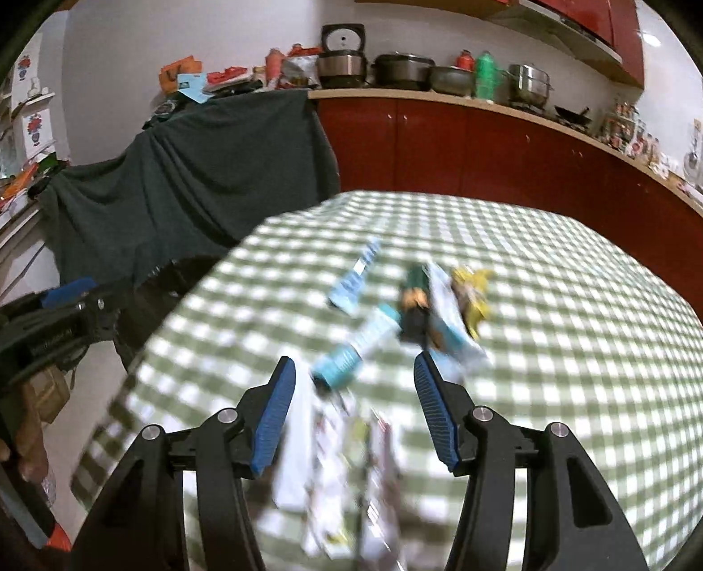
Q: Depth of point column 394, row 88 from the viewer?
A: ~1.145 meters
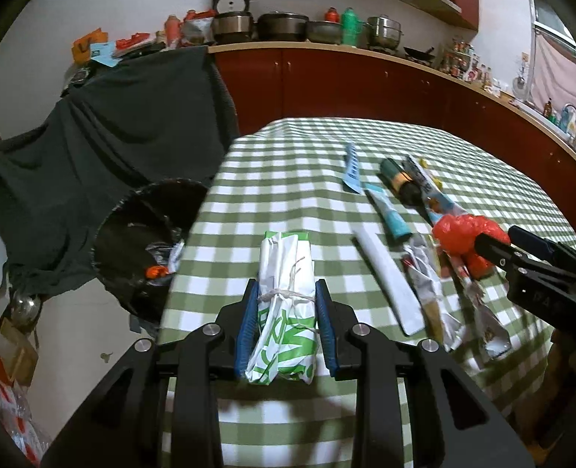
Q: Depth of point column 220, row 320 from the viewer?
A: ~0.085 meters
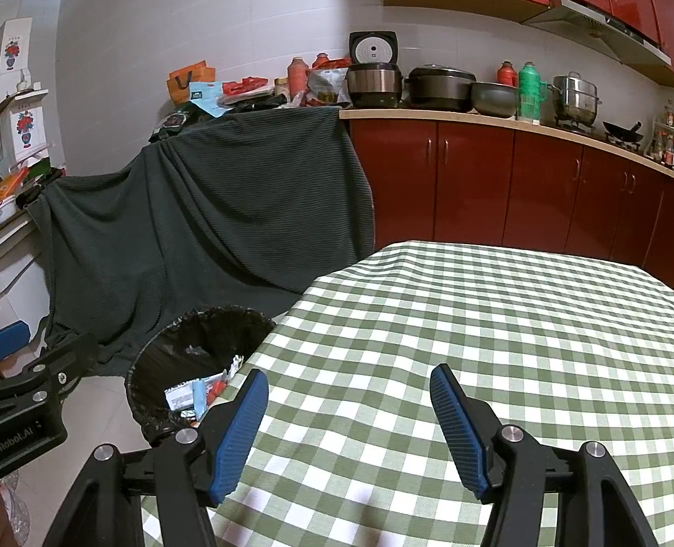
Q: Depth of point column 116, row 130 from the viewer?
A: ~1.691 meters
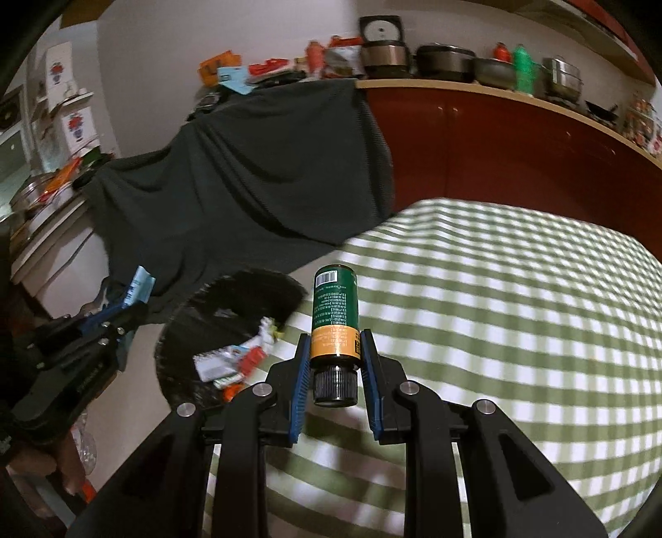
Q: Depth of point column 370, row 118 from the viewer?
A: ~0.942 meters
